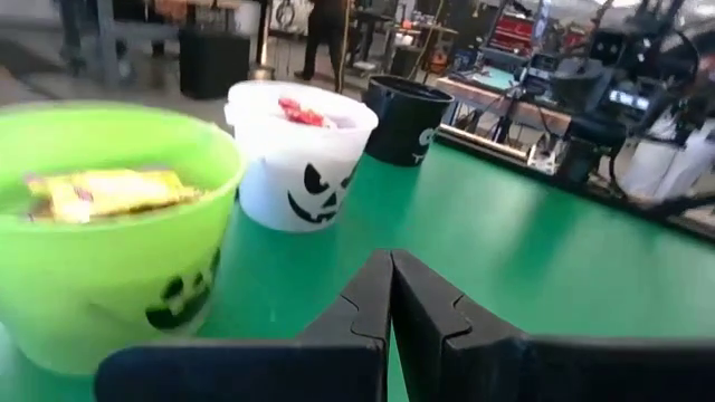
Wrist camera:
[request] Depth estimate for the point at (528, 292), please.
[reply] 36.7 centimetres.
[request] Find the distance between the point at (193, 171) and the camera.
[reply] 26.1 centimetres.
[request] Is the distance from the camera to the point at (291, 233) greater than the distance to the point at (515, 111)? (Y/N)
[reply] N.
